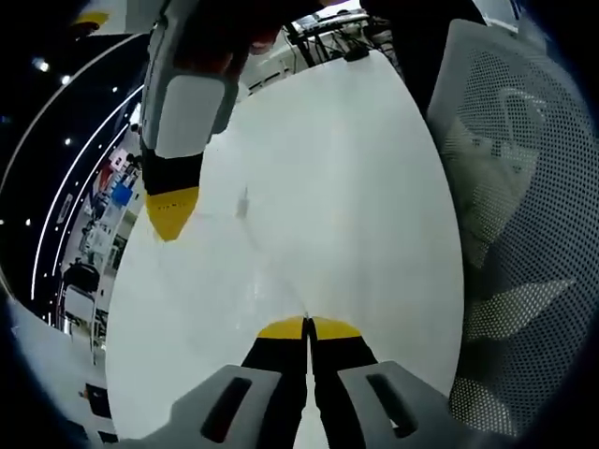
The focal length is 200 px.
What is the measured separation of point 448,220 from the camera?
0.499 ft

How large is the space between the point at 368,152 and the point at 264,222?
168 mm

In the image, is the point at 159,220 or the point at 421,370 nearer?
the point at 159,220

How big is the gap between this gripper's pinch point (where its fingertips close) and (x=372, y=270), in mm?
79

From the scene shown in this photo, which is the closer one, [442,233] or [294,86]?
[442,233]

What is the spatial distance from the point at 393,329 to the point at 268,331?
0.108 m

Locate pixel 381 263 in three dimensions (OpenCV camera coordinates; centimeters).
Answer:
(7.0, 3.4, 16.9)

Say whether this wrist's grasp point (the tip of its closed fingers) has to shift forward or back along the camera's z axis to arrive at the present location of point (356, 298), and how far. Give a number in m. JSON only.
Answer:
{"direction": "forward", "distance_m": 0.040}

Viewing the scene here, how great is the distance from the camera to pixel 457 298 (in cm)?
11.9

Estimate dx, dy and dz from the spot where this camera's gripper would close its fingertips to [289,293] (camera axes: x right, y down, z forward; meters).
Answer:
(-0.013, 0.020, 0.073)

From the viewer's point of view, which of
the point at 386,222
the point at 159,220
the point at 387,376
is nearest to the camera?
the point at 387,376

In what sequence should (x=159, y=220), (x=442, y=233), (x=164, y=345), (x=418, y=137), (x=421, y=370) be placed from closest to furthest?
(x=159, y=220), (x=421, y=370), (x=442, y=233), (x=418, y=137), (x=164, y=345)

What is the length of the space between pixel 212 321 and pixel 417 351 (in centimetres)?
24.1

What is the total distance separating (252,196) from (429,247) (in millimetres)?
257

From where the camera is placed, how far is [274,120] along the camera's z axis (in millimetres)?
425

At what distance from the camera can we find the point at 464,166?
157 mm

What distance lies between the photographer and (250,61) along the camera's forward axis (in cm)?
345.5

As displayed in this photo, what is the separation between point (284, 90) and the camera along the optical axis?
1.772 feet

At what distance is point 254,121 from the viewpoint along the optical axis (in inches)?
19.33

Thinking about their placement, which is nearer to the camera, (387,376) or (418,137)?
(387,376)

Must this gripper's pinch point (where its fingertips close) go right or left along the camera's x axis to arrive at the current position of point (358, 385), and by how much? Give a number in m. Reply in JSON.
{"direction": "right", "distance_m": 0.020}

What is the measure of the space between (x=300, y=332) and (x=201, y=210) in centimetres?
36.5

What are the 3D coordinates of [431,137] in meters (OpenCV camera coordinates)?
(0.174, -0.121, 0.210)

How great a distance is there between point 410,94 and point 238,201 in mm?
363

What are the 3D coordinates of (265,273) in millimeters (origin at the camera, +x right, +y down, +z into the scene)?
(-45, 56, 223)

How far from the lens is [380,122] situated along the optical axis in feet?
0.844

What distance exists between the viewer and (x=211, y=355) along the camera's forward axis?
0.198m
